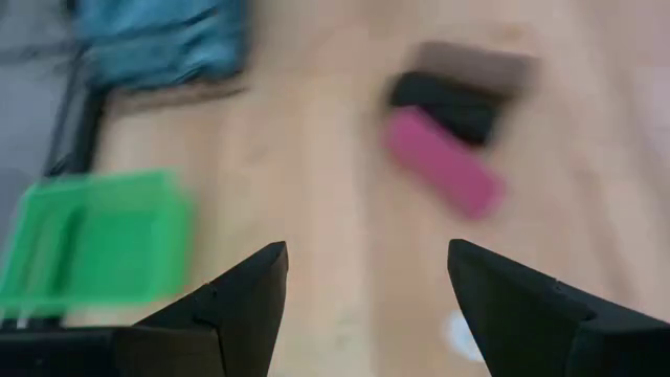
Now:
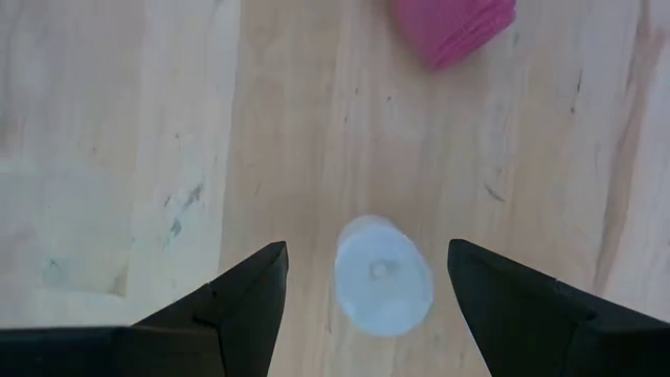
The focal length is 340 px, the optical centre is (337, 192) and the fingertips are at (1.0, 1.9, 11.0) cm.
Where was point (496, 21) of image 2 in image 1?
[498, 187]
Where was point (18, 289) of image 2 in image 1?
out of view
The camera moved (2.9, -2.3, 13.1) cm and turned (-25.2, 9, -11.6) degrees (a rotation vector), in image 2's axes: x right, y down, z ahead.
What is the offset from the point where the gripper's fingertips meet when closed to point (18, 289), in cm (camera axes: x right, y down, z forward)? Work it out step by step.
Match in image 1: out of view, so can't triangulate
Depth by eye ≈ 17.1 cm
Right of the camera ≈ -16.3 cm
Down from the camera ≈ 4.9 cm
Offset = (right, down, depth) - fingertips = (-16.3, 4.9, 17.1) - (1.0, 1.9, 11.0) = (-17.3, 3.0, 6.1) cm
If I closed now, would that point be between the fingertips? no
